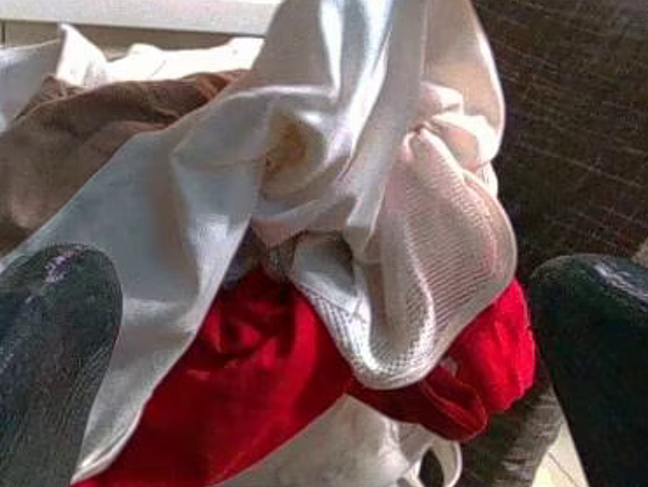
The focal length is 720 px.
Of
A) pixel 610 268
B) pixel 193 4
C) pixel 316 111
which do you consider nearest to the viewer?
pixel 610 268

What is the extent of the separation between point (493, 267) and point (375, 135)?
11.2 cm

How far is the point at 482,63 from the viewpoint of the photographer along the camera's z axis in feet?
1.15

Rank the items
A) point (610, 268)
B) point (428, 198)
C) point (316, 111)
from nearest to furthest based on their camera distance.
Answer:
point (610, 268) → point (316, 111) → point (428, 198)

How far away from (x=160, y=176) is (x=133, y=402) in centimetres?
9.6

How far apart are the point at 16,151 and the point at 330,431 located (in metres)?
0.20

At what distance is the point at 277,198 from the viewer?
28.9 centimetres

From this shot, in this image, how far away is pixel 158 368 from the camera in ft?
0.97

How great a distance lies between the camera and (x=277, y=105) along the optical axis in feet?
0.85

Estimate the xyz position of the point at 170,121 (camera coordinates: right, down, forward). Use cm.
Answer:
(-6.5, -5.2, 29.8)

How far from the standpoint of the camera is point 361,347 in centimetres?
32.1

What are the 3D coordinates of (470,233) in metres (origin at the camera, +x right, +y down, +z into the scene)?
(0.072, -0.005, 0.361)

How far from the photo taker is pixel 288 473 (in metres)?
0.38

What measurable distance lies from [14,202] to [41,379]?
0.24 meters

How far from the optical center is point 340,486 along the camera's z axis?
0.40 m

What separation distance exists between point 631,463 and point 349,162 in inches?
8.49

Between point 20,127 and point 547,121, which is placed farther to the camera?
point 547,121

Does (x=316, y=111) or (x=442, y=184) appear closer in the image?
(x=316, y=111)

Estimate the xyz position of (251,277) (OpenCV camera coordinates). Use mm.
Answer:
(-34, 16, 329)

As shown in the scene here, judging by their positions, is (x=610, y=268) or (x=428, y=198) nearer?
(x=610, y=268)

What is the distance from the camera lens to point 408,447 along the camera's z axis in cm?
40.6

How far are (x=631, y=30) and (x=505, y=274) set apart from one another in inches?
10.80

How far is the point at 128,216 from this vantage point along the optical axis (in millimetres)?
284
